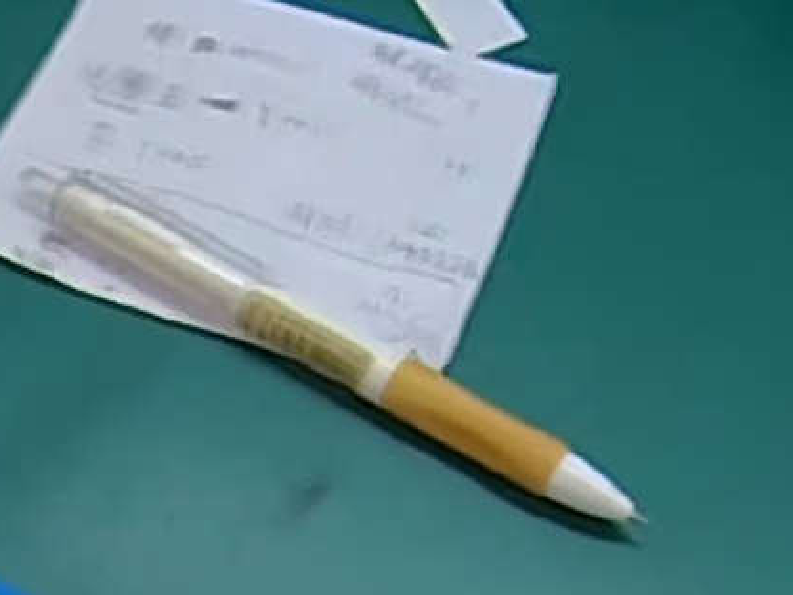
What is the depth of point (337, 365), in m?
0.292
